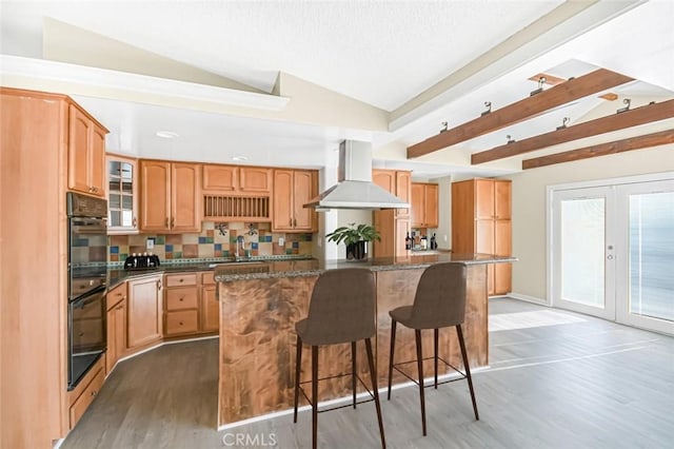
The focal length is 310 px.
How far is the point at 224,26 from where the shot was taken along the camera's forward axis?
2.01 metres

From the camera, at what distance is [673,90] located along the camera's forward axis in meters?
2.29

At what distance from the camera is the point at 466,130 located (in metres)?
3.46

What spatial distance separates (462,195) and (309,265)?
4.37 meters

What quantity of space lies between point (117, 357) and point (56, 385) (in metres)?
1.30

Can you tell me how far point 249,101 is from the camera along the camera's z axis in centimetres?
251

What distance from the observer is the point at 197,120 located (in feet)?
8.54

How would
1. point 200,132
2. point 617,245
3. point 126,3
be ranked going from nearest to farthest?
point 126,3, point 200,132, point 617,245

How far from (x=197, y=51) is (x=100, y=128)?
115 cm

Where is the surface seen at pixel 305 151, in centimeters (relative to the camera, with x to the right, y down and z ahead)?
(-36, -85, 362)

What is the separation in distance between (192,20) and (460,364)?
3.59 m

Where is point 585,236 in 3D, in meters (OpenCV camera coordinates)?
(3.93, 0.19, 4.91)

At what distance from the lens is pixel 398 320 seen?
232cm

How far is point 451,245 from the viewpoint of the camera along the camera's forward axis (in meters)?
6.25

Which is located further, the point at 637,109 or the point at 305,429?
the point at 637,109

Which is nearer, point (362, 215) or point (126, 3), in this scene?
point (126, 3)

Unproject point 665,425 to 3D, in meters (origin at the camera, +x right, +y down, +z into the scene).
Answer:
(2.35, 1.44, 2.22)

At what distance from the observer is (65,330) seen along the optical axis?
2.05 m

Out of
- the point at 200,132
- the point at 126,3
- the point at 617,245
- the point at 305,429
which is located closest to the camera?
the point at 126,3

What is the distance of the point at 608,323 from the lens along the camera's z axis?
448 centimetres

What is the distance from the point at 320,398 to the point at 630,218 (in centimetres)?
485

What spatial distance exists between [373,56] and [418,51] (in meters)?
0.32
